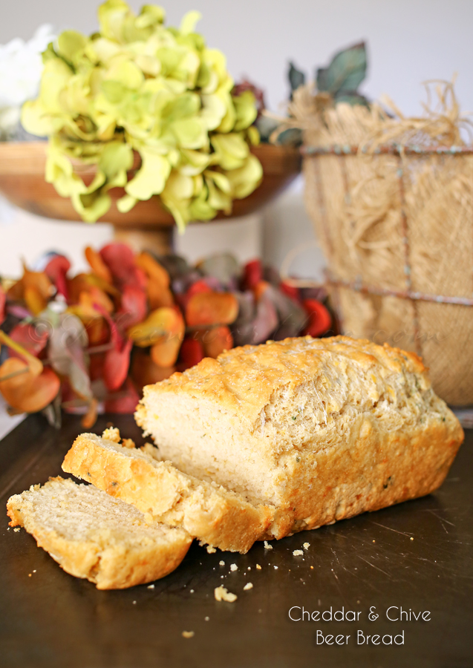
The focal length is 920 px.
**How long is the cut bread end at (169,493) physically?
1. 19.6 cm
2. 6.1 cm
3. 35.1 cm
4. 11.0 cm**
4. 11.0 cm

**Tell me the distance between the camera and the orange dried leaf at (157,327).
1. 65.3 cm
2. 283.0 cm
3. 31.4 cm
4. 136.0 cm**
1. 65.3 cm

**Planning a pinch grasp: is the loaf of bread at (307,428) narrower than the 8 cm finger gap?
1. No
2. Yes**
1. No

**what is distance between the orange dried leaf at (157,327) and the cut bread end at (169,493)
1. 33.6 cm
2. 20.6 cm**
2. 20.6 cm

**how long is the loaf of bread at (307,428) actually, not in the image
1. 18.2 cm
2. 8.3 cm
3. 1.8 cm
4. 3.8 cm**
1. 18.2 cm

**Could you estimate how far the cut bread end at (169,493) is from the camera?
1. 46.7 cm
2. 93.8 cm
3. 188.5 cm**
1. 46.7 cm

